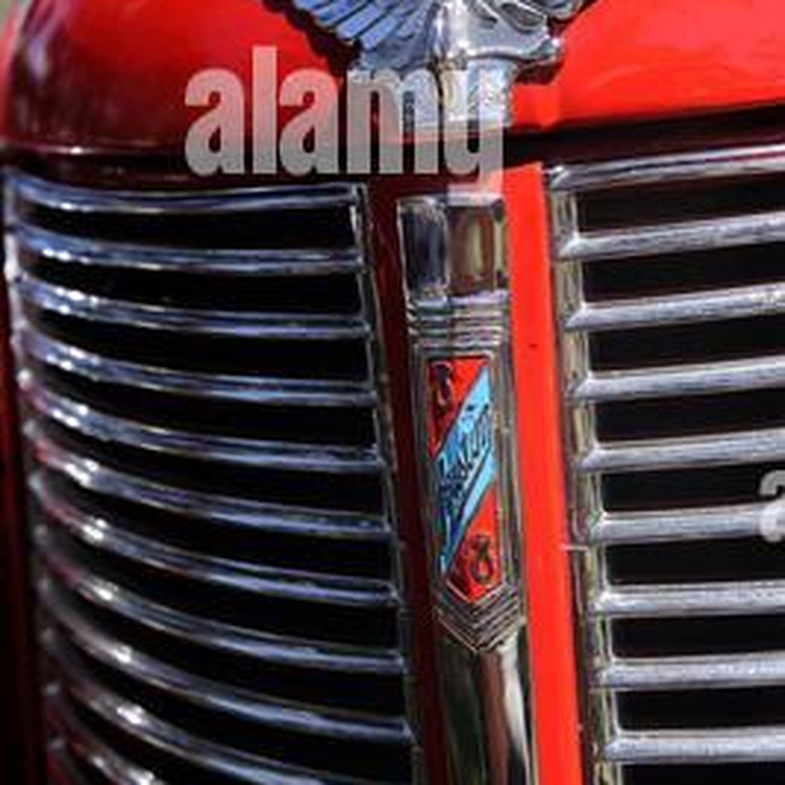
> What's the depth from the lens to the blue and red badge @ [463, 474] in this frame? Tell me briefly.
695 mm.
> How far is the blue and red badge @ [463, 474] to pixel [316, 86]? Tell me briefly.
About 147 mm apart.
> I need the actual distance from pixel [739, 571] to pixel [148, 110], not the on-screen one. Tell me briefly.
Estimated: 279 mm.
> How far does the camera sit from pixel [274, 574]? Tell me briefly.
761 mm.
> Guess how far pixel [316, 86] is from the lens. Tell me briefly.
About 711 mm from the camera.
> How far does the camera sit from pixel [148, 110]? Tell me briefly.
It's roughly 764 mm from the lens.
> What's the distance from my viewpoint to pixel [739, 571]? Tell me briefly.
I'd estimate 716 mm.
